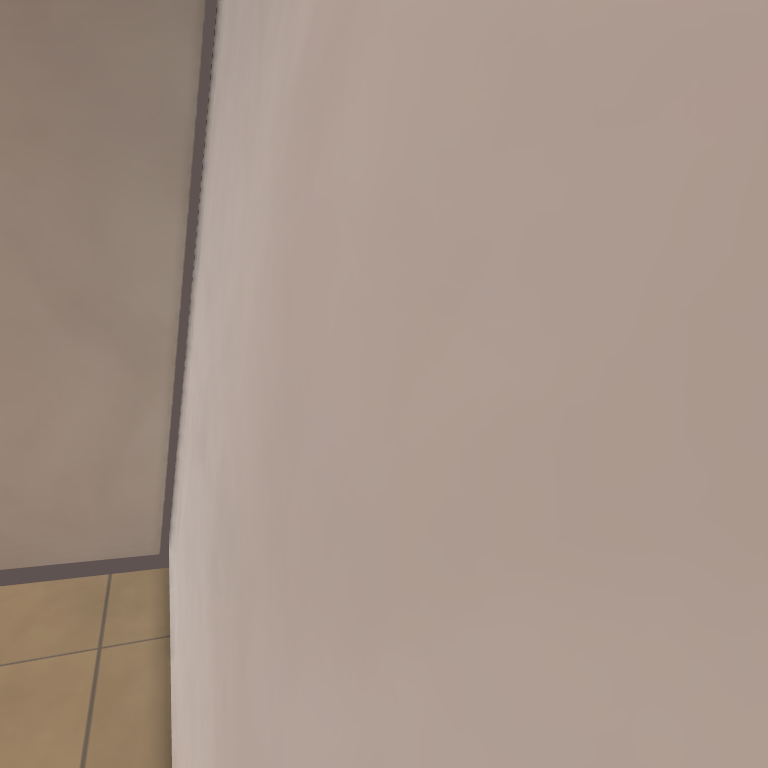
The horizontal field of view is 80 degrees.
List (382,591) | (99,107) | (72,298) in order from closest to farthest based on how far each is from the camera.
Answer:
1. (382,591)
2. (99,107)
3. (72,298)

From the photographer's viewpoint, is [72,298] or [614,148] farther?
[72,298]

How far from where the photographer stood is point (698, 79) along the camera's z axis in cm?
6.2

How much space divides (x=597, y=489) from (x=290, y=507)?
0.174 metres

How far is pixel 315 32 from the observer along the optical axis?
0.232 metres

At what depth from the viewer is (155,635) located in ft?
2.954

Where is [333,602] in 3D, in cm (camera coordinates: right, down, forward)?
(-1.8, 7.9, 16.5)

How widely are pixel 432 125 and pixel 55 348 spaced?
3.248 feet

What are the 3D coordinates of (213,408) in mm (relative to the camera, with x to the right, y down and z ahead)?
(-192, 28, 511)

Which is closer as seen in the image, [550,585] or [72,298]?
[550,585]

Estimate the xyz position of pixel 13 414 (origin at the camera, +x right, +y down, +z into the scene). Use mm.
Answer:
(-720, 59, 882)

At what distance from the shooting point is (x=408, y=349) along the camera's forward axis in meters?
0.127

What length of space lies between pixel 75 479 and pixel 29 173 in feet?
1.964

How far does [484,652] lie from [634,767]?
0.032 metres

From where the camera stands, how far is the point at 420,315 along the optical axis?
123mm

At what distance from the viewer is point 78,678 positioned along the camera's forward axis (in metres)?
0.791

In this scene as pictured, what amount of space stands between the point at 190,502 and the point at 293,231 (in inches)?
22.48

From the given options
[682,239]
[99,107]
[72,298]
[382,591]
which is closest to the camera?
[682,239]

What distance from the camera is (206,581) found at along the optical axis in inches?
18.66

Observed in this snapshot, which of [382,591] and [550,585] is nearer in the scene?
[550,585]

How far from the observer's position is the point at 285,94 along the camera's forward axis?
0.934ft

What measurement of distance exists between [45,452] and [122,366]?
0.235 meters

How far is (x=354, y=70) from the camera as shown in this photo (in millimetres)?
179
